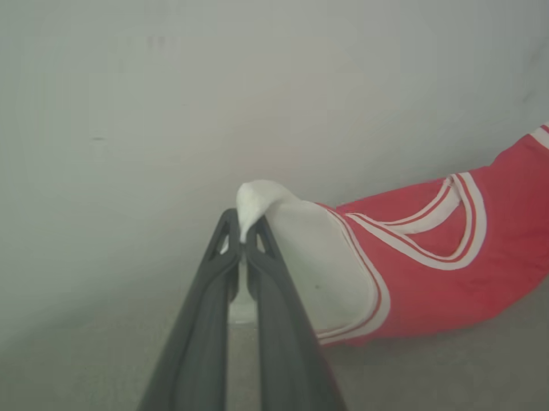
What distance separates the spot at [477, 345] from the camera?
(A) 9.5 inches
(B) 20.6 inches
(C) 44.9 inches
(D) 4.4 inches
A
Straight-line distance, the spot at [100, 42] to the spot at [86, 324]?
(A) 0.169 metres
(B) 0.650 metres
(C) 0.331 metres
C
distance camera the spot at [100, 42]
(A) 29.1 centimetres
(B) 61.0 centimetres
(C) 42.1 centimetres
A
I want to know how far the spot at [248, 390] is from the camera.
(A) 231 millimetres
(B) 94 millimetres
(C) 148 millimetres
A
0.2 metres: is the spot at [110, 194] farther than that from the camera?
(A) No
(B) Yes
B
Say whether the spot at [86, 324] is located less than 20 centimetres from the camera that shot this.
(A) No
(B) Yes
A
